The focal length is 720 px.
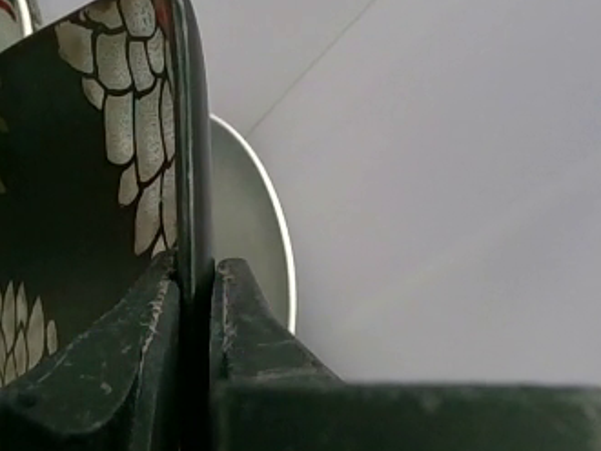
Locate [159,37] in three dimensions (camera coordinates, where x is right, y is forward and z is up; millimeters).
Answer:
(-30, 149, 40)

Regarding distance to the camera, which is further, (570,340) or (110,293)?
(570,340)

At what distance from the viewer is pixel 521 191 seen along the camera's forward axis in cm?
58.0

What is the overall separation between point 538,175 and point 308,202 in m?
0.240

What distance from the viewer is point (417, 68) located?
0.644 m

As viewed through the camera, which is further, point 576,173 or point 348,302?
point 348,302

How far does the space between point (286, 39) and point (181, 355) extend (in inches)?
23.66

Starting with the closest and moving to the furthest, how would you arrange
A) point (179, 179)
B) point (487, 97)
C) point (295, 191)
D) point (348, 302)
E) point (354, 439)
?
point (354, 439)
point (179, 179)
point (487, 97)
point (348, 302)
point (295, 191)

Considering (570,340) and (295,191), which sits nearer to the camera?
(570,340)

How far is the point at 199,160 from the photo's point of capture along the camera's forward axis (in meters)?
0.137

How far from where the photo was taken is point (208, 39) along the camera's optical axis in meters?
0.642

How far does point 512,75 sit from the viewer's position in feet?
1.916

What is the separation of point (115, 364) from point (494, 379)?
0.547 meters

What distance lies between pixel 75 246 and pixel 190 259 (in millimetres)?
55

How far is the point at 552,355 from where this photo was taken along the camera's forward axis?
22.16 inches

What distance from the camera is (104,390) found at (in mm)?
77

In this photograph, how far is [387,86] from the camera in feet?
2.191

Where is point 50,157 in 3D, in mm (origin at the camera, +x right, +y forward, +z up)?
(-65, 180, 18)

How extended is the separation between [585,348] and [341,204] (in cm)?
25.5

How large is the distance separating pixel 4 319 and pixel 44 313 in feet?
0.072

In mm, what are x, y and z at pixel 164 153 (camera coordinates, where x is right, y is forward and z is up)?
(-28, 148, 15)

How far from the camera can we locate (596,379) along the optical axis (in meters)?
0.541

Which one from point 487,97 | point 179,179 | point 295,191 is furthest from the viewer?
point 295,191
